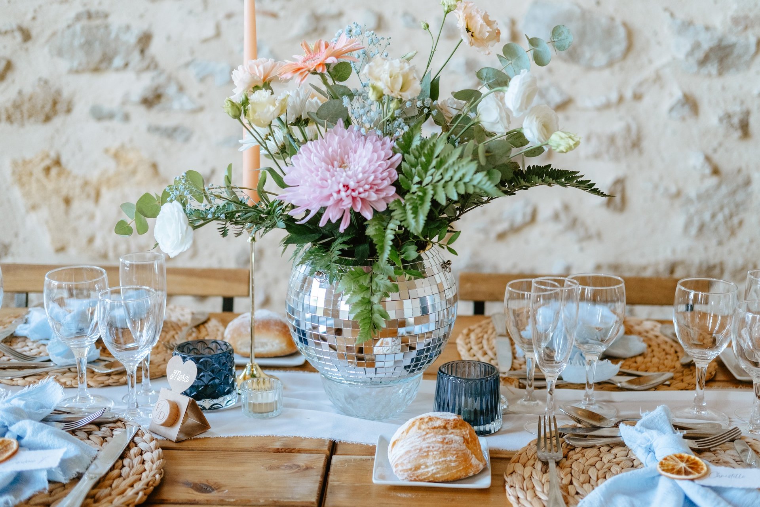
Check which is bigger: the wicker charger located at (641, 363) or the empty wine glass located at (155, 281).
the wicker charger

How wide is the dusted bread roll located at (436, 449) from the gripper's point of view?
approx. 9.9 cm

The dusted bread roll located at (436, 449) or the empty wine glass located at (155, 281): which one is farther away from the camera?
the empty wine glass

